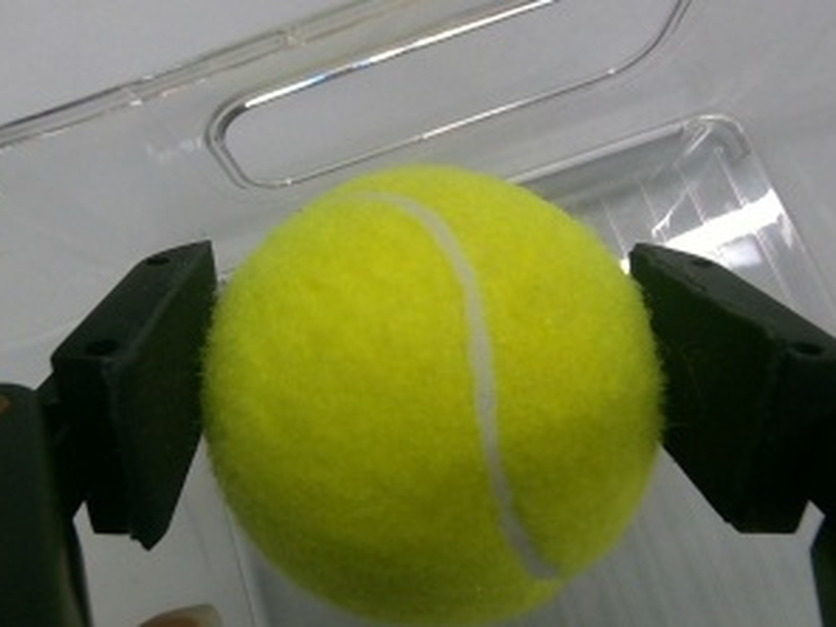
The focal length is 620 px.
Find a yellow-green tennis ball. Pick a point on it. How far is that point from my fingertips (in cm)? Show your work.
Where the fingertips would meet: pixel (408, 312), depth ≈ 10.8 cm
Yellow-green tennis ball: pixel (433, 388), depth ≈ 7.7 cm
Forward = object depth − fingertip depth = 7.7 − 10.8 = -3.1 cm
Right of the fingertips ≈ 0.2 cm
Down from the fingertips ≈ 1.1 cm
Straight-line distance = √(forward² + right² + down²) = √((-3.1)² + 0.2² + 1.1²) = 3.3 cm
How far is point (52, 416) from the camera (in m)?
0.077
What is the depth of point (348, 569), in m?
0.081
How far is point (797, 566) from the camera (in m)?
0.132
